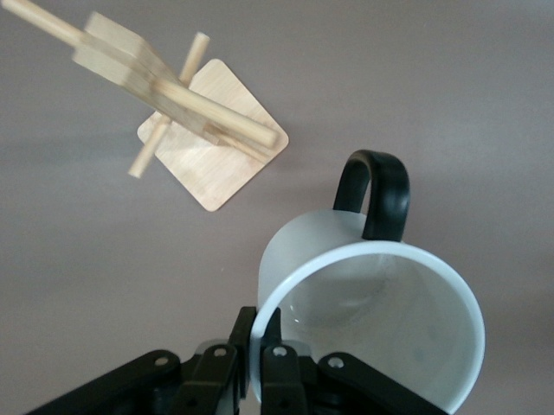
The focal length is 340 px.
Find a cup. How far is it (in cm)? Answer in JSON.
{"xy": [357, 291], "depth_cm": 21.4}
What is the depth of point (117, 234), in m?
0.498
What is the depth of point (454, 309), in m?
0.150
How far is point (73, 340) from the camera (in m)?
0.511
